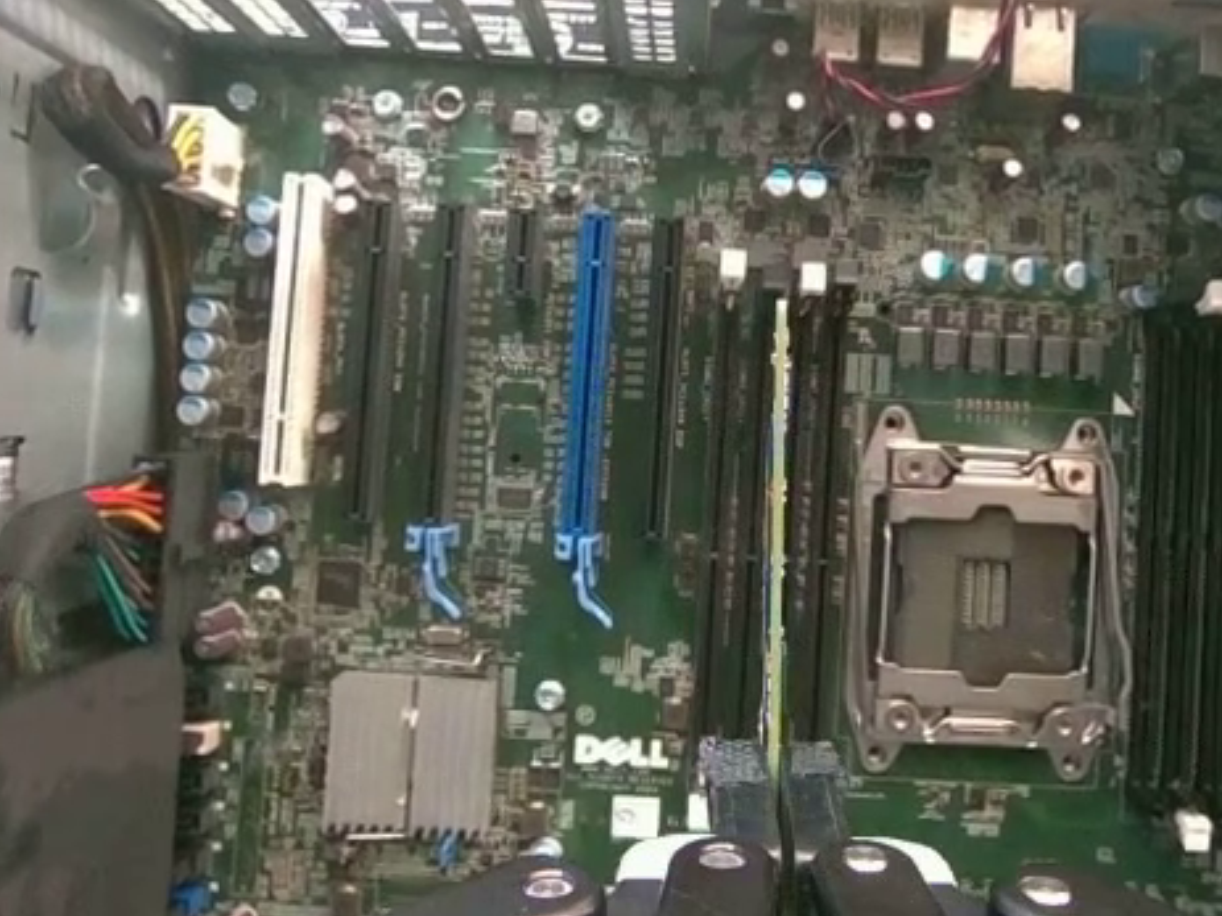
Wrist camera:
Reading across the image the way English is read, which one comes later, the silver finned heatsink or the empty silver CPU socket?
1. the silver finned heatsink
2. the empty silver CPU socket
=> 2
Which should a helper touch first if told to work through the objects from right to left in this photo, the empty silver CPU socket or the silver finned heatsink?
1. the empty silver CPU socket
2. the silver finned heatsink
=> 1
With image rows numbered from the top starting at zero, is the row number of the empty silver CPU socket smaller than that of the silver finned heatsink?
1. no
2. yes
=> 2
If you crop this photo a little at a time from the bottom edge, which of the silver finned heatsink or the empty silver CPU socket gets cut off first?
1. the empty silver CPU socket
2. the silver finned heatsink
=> 2
